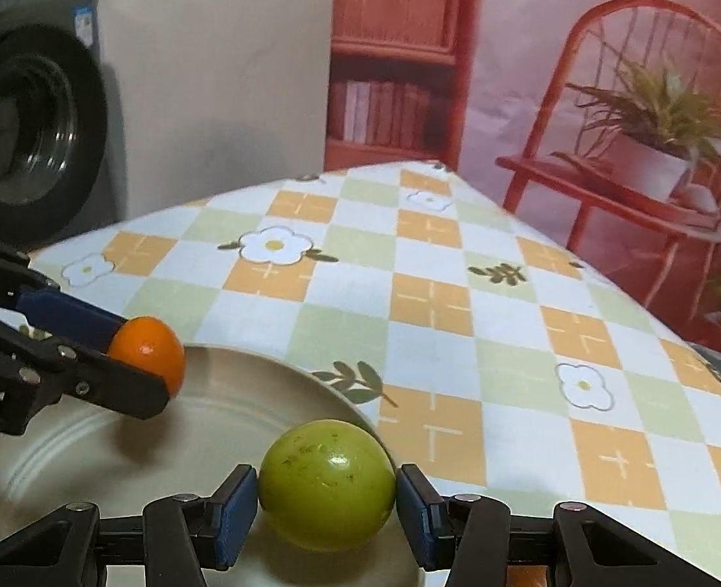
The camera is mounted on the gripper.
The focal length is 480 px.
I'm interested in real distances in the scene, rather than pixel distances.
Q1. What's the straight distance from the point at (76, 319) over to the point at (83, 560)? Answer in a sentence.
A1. From the point at (76, 319) to the point at (83, 560) it is 14.8 centimeters.

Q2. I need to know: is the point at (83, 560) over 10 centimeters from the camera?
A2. Nope

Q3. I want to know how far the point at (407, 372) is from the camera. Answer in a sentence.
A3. From the lens, the point at (407, 372) is about 26.5 centimeters away.

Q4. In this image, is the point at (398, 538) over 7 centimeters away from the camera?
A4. Yep

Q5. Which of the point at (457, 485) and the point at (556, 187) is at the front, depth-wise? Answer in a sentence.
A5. Of the point at (457, 485) and the point at (556, 187), the camera is closer to the point at (457, 485).

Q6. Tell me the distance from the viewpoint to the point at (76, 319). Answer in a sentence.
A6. The distance between the lens and the point at (76, 319) is 18.3 centimeters.

